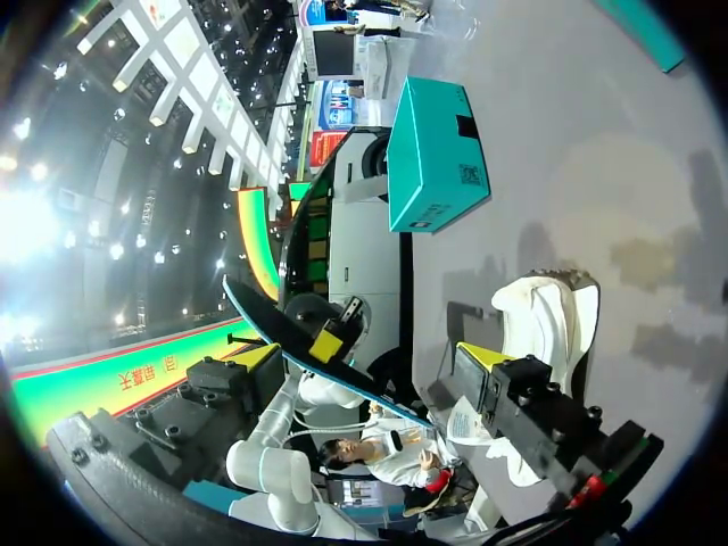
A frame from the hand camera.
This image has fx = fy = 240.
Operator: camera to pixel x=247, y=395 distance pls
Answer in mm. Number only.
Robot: 73
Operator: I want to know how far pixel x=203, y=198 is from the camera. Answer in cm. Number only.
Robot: 498.9
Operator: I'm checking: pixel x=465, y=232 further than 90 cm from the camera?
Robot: no
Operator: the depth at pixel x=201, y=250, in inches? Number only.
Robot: 200.3
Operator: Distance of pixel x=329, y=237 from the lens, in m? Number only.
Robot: 2.688
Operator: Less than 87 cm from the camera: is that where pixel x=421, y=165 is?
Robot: yes
